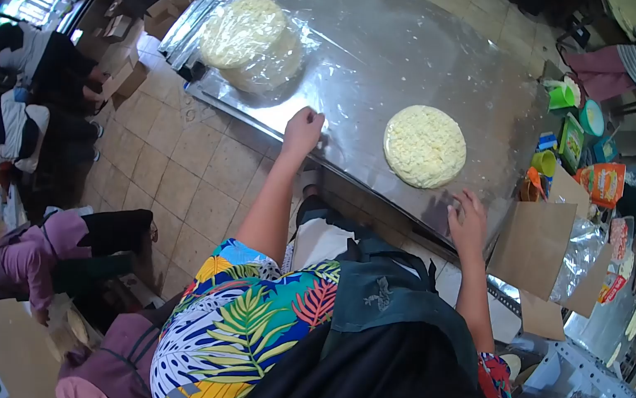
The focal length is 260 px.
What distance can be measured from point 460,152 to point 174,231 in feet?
5.122

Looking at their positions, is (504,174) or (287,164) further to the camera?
(504,174)

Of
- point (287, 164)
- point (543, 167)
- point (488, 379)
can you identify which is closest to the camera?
point (488, 379)

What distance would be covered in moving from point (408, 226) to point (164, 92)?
1.807 m

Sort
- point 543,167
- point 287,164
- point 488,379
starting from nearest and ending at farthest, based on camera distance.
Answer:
point 488,379 < point 287,164 < point 543,167

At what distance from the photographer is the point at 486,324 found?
1.095 ft

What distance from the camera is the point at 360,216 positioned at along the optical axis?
1.301 metres

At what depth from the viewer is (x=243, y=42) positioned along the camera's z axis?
430 mm

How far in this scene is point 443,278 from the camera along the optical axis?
1279mm

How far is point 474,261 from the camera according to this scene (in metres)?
0.400

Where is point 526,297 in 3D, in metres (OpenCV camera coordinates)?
(0.490, 0.224, 0.414)

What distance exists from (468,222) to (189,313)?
46.6 cm

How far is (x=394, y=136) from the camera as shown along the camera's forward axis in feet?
1.787

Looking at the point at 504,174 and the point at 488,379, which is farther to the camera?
the point at 504,174

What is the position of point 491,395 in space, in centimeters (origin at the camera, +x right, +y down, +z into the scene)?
(17.7, 20.1, 15.5)

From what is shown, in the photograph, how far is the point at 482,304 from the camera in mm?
361

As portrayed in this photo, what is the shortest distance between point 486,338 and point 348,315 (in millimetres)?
305

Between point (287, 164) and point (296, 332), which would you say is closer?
point (296, 332)

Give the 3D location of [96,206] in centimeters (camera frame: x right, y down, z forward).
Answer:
(-178.6, 2.4, 146.3)

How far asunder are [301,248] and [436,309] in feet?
1.165

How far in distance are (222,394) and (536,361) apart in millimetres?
944

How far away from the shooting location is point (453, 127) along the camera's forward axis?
1.732ft

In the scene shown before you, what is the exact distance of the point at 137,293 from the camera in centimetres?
129.0
